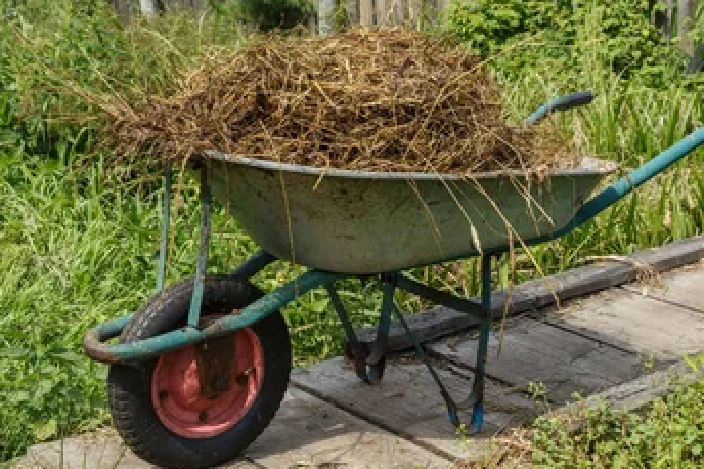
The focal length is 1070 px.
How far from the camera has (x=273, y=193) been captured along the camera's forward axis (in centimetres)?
240

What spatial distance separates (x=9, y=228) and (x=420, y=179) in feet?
7.71

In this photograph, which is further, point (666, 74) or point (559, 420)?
point (666, 74)

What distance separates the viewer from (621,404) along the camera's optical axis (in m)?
2.81

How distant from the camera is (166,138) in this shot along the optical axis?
7.76ft

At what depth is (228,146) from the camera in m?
2.33

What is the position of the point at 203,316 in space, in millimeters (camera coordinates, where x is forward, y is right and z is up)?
(2522, -348, -192)

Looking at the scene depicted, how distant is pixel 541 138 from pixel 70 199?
238 cm

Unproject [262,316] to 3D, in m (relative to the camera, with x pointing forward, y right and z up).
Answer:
(2.50, -0.21, -0.19)

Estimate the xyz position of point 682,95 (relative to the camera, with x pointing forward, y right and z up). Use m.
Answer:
(5.81, 1.80, 0.76)

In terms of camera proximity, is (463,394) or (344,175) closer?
(344,175)

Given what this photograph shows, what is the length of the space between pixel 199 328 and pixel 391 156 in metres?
0.59

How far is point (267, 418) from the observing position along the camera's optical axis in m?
2.64

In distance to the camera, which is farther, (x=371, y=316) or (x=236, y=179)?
(x=371, y=316)

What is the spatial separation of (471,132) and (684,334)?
1428 millimetres

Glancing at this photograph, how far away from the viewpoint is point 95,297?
12.3 feet

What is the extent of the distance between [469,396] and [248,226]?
2.43ft

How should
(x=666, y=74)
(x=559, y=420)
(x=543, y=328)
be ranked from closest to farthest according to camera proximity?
(x=559, y=420) < (x=543, y=328) < (x=666, y=74)

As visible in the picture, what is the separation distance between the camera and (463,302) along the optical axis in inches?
110

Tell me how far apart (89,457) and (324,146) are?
98cm

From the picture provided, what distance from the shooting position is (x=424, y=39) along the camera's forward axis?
264 centimetres

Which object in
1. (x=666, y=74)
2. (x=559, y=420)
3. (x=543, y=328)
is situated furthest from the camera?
(x=666, y=74)

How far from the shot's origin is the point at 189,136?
92.1 inches
